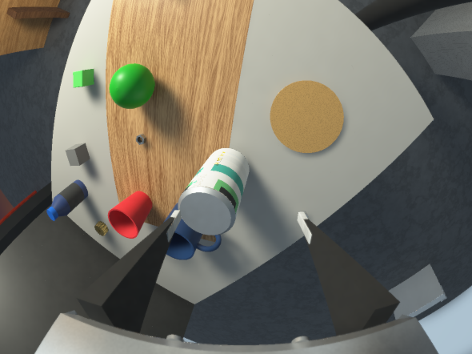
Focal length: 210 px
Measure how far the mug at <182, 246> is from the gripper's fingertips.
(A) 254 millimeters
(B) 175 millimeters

A

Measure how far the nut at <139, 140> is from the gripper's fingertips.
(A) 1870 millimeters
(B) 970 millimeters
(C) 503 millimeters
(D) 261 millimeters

D

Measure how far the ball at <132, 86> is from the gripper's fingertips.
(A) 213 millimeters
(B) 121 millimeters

A

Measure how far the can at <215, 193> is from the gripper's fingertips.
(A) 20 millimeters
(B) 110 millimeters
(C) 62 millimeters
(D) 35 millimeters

C

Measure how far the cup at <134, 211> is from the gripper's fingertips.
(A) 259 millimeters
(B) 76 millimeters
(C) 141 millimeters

A

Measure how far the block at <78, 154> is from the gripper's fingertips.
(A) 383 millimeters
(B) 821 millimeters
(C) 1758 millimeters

A

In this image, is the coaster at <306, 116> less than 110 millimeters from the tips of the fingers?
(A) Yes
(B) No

B

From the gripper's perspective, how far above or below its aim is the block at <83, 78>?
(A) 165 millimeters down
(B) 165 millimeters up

B

